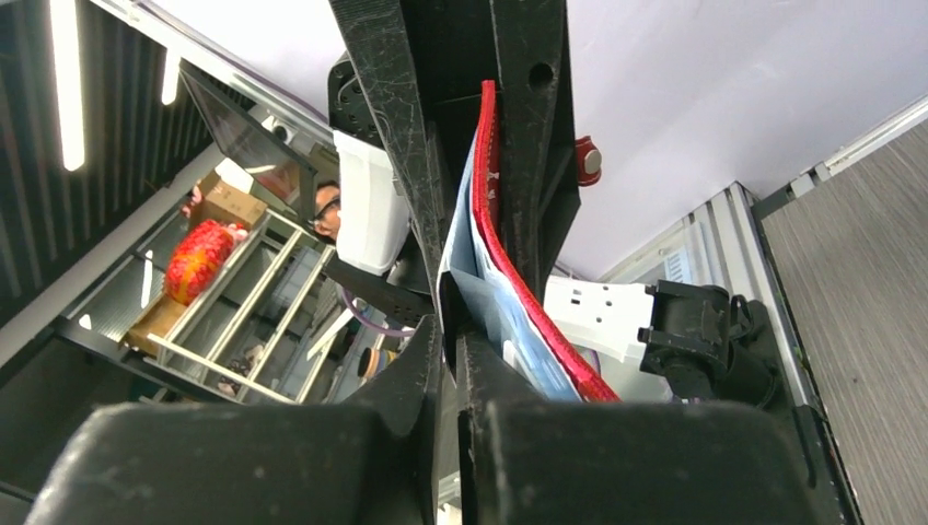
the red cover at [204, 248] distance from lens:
358.7 cm
